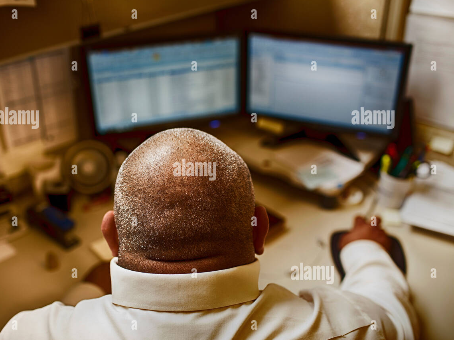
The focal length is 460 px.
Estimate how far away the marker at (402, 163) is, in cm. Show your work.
Edge pixels: (412, 147), (394, 176)
Actual size parallel to the image plane ≈ 9.4 cm
Size in the image = sqrt((412 - 394)^2 + (176 - 147)^2) = 34 px
Depth = focal length * actual size / size in the image = 460 * 9.4 / 34 = 127.2 cm
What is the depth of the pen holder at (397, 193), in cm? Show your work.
Edge pixels: (377, 181), (411, 190)
Actual size parallel to the image plane ≈ 9.5 cm
Size in the image = sqrt((411 - 377)^2 + (190 - 181)^2) = 35 px
Depth = focal length * actual size / size in the image = 460 * 9.5 / 35 = 124.9 cm
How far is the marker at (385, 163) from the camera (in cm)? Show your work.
Edge pixels: (386, 154), (384, 172)
Actual size parallel to the image plane ≈ 5.2 cm
Size in the image = sqrt((386 - 384)^2 + (172 - 154)^2) = 18 px
Depth = focal length * actual size / size in the image = 460 * 5.2 / 18 = 132.9 cm
